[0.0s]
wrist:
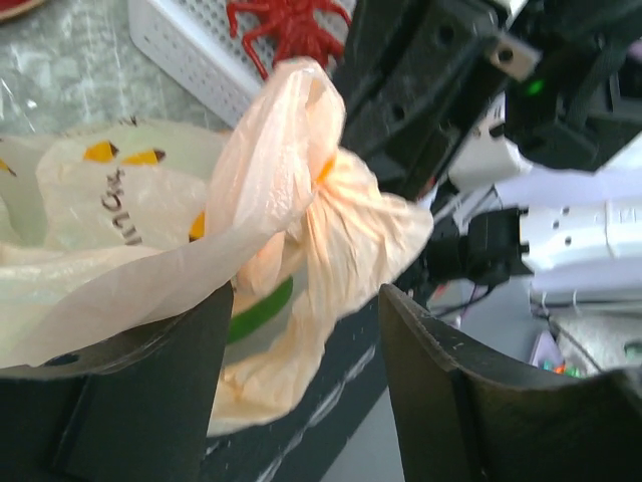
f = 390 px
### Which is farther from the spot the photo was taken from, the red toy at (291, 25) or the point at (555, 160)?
red toy at (291, 25)

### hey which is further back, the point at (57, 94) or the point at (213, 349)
point at (57, 94)

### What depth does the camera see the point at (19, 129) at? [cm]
27.9

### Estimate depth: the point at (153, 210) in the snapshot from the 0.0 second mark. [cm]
19.0

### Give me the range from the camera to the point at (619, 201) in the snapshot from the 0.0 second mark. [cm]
39.3

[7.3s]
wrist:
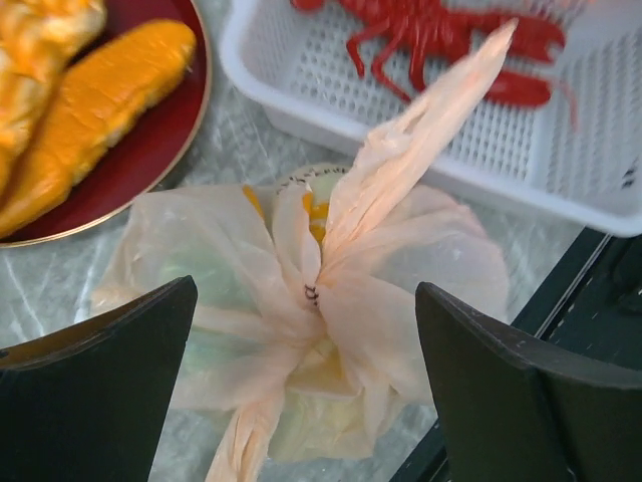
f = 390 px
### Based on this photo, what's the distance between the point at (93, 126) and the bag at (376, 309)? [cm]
24.0

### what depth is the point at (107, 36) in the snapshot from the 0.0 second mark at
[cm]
33.1

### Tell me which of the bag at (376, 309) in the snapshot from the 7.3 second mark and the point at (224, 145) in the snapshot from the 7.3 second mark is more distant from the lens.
point at (224, 145) in the snapshot from the 7.3 second mark

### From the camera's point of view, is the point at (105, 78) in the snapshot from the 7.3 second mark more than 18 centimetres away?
yep

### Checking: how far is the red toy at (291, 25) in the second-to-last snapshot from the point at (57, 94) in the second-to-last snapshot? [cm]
23.6

